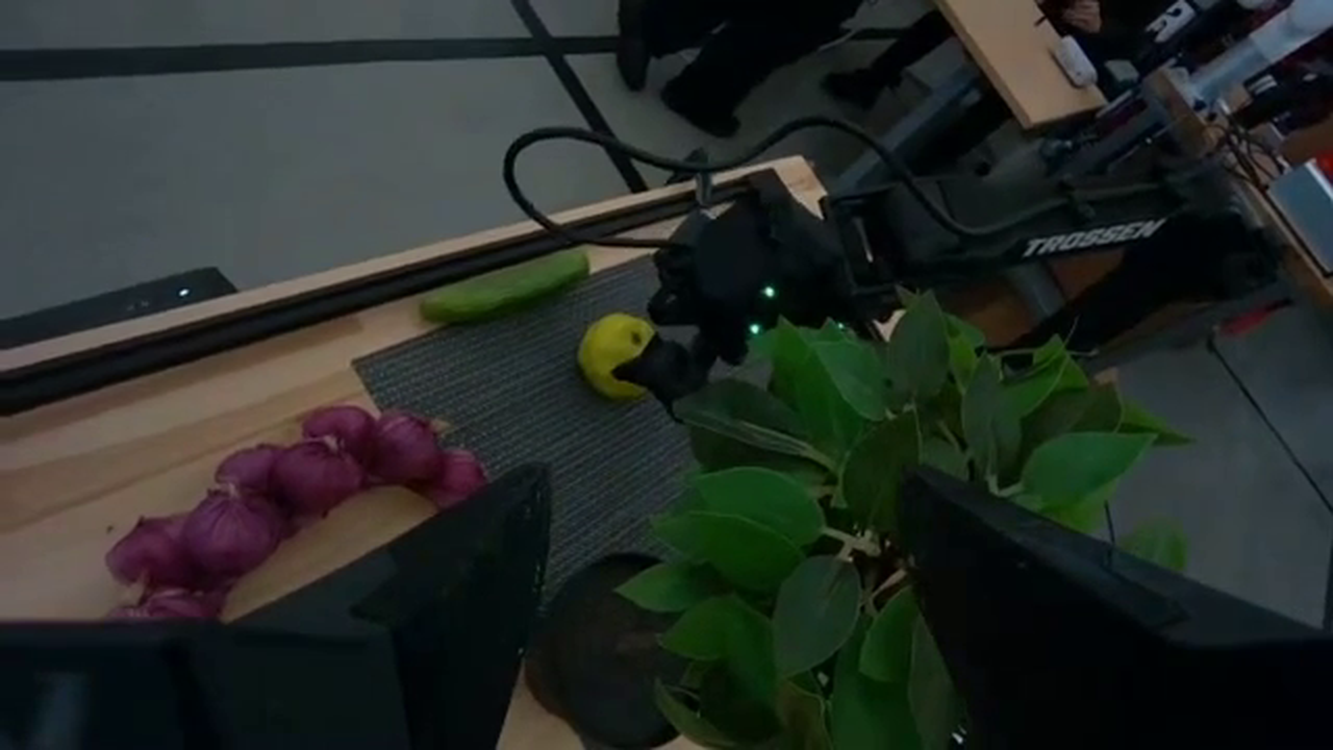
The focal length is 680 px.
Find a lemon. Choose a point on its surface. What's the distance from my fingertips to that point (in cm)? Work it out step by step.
Where the fingertips would meet: at (733, 499), depth ≈ 11.0 cm
Lemon: at (617, 336), depth ≈ 59.2 cm
Forward = object depth - fingertip depth = 59.2 - 11.0 = 48.2 cm
Right of the fingertips ≈ -5.7 cm
Down from the fingertips ≈ -5.8 cm
Total distance = √(forward² + right² + down²) = √(48.2² + (-5.7)² + (-5.8)²) = 48.9 cm
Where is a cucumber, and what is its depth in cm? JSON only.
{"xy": [502, 290], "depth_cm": 58.3}
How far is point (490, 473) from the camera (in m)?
0.535
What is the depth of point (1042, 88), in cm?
197.3
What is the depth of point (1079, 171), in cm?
210.4
